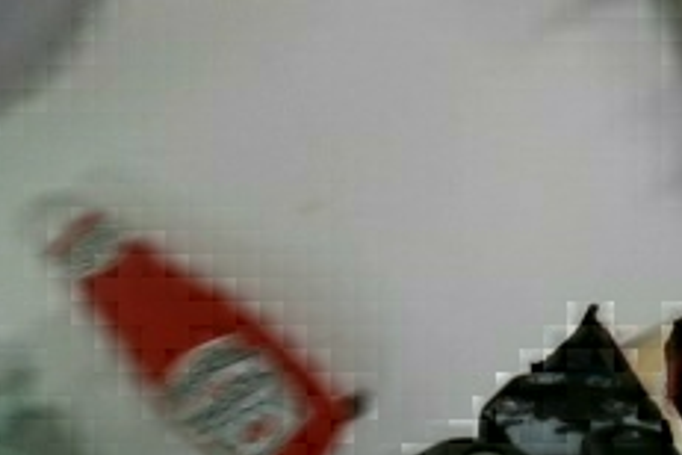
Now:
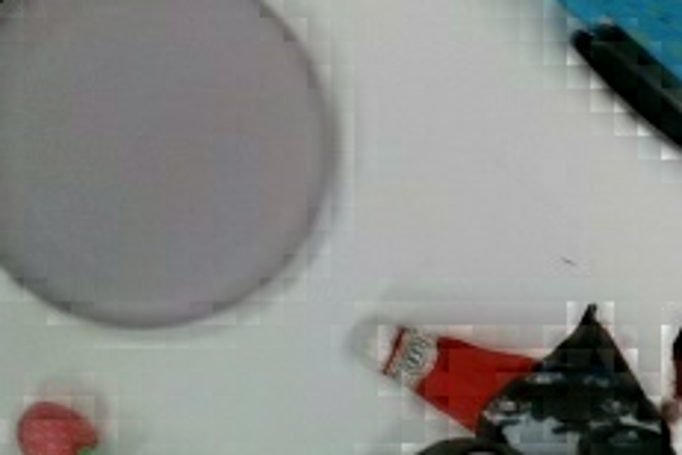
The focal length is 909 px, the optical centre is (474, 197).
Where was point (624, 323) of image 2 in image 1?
out of view
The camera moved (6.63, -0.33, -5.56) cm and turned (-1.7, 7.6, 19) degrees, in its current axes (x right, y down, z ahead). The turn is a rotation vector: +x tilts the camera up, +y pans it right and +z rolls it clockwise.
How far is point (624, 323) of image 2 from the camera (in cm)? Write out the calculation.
Match in image 1: out of view, so can't triangulate
Depth ~ 51.4 cm
